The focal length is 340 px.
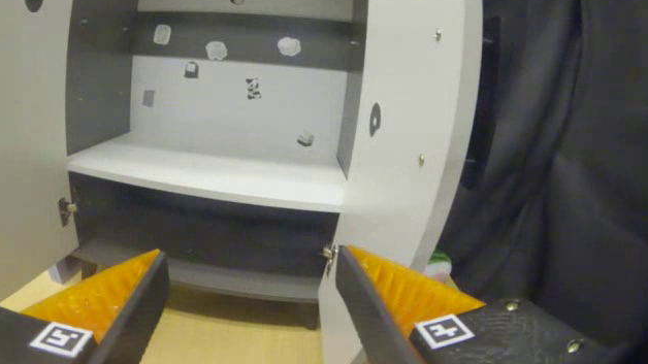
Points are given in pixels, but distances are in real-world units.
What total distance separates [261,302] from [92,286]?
0.586 m

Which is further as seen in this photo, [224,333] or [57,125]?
[224,333]

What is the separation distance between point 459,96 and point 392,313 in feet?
0.477

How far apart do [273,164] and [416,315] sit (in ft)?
1.896

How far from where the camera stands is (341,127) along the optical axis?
28.75 inches

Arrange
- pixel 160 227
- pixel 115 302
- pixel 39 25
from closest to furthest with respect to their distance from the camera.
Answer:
pixel 115 302, pixel 39 25, pixel 160 227

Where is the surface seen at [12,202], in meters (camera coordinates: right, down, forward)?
(-0.405, 0.061, 0.299)

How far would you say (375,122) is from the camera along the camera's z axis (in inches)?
14.41

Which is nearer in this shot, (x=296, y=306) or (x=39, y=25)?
(x=39, y=25)

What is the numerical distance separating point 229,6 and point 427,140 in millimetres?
589

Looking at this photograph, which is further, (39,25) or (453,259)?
(453,259)

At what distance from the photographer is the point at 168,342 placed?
47.2 cm

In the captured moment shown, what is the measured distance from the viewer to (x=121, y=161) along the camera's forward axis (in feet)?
1.636

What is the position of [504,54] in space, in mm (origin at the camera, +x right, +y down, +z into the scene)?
(533, -361, 773)

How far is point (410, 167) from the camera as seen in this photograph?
25.9 cm

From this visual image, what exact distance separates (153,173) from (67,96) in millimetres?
209

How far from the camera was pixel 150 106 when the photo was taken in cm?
65.3

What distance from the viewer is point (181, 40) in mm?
601

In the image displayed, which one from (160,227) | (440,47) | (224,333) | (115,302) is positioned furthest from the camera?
(160,227)

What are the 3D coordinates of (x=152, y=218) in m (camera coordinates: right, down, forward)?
(-0.386, 0.110, 0.686)

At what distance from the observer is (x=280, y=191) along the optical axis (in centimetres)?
53.6

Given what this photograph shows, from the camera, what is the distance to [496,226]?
3.311 feet

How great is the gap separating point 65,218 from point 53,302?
1.653 feet
